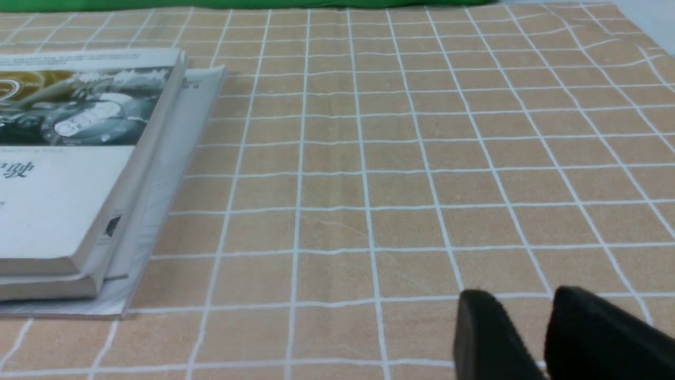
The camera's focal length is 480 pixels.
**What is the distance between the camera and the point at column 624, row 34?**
57.6 cm.

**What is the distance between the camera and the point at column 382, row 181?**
37.7 cm.

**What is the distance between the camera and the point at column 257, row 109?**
46.0 cm.

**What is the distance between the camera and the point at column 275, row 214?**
34.8 cm.

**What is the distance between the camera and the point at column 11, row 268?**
25.7 cm.

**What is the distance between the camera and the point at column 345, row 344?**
26.5 cm.

